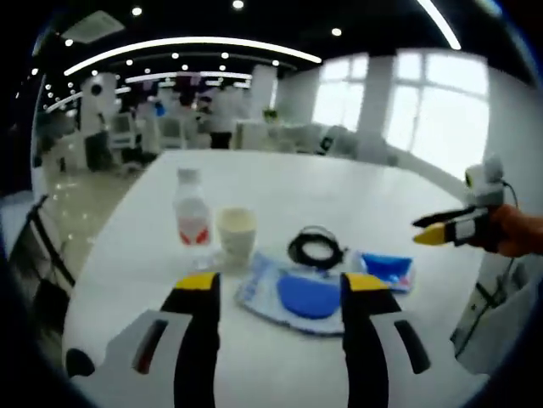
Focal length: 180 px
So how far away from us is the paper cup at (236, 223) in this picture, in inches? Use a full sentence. From the viewpoint of this photo, the paper cup at (236, 223) is 11.5 inches away.
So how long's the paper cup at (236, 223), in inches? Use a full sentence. Physically, the paper cup at (236, 223) is about 4.0 inches in length.
